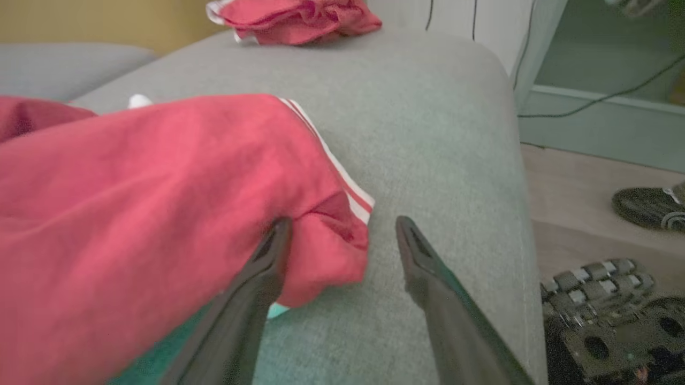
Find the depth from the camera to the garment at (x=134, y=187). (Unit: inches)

Roughly 4 inches.

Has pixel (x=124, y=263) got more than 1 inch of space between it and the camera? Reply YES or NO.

YES.

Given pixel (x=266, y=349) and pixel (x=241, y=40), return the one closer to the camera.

That would be pixel (x=266, y=349).

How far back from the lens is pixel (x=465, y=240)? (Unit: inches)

Close to 5 inches.

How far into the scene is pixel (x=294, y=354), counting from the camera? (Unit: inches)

The depth is 4 inches.

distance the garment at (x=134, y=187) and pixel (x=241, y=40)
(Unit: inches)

14 inches

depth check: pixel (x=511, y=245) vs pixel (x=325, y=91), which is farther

Pixel (x=325, y=91) sits farther back.

